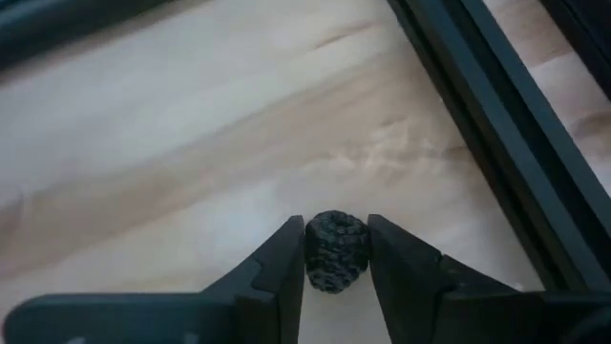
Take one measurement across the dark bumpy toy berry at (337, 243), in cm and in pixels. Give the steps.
True size ≈ 2.7 cm
Opposite edges: (336, 294), (339, 211)
Size in the image = √((339 − 336)² + (294 − 211)²) = 83 px
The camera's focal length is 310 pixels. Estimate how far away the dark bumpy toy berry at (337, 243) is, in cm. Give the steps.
Depth = focal length × true size / size in the image = 310 × 2.7 / 83 = 10.1 cm
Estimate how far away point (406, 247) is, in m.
0.079
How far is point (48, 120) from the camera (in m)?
0.134
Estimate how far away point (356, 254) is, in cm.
9.8
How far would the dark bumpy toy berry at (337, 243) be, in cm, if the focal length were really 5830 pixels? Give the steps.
Depth = focal length × true size / size in the image = 5830 × 2.7 / 83 = 189.7 cm
